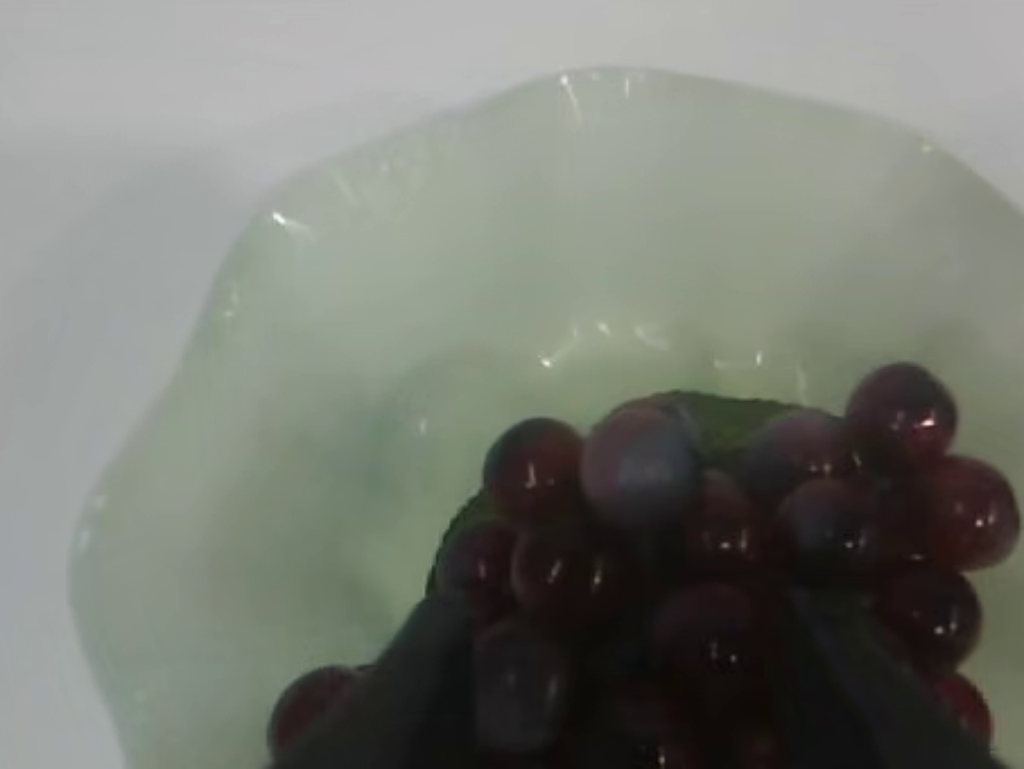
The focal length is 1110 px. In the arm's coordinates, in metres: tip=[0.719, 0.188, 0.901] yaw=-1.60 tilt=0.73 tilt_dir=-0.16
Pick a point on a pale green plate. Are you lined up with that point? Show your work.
Pale green plate: pixel (582, 243)
Where the gripper would land if lowered straight down: (594, 710)
Gap right in the image: about 0.002 m
Gap up in the image: about 0.111 m
Image right, in the arm's axes = (cos(yaw), sin(yaw)) = (cos(-1.60), sin(-1.60)) = (-0.029, -1.000)
Image up, in the arm's axes = (-sin(yaw), cos(yaw)) = (1.000, -0.029)
Move = gap right * image right + gap up * image up = 0.002 * (-0.029, -1.000) + 0.111 * (1.000, -0.029) = (0.111, -0.005) m
Target = tip + move = (0.719, 0.188) + (0.111, -0.005) = (0.830, 0.183) m
Distance to move = sqrt(0.111^2 + (-0.005)^2) = 0.111 m
Lined up (within 0.02 m)? 0.111 >= 0.02, so no
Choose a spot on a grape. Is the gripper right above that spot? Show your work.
Grape: pixel (523, 672)
Where the gripper would land if lowered straight down: (594, 710)
Gap right in the image: about -0.011 m
Gap up in the image: about 0.005 m
Image right, in the arm's axes = (cos(yaw), sin(yaw)) = (cos(-1.60), sin(-1.60)) = (-0.029, -1.000)
Image up, in the arm's axes = (-sin(yaw), cos(yaw)) = (1.000, -0.029)
Move = gap right * image right + gap up * image up = -0.011 * (-0.029, -1.000) + 0.005 * (1.000, -0.029) = (0.005, 0.011) m
Target = tip + move = (0.719, 0.188) + (0.005, 0.011) = (0.724, 0.199) m
Distance to move = sqrt(0.005^2 + 0.011^2) = 0.012 m
Lined up (within 0.02 m)? 0.012 < 0.02, so yes
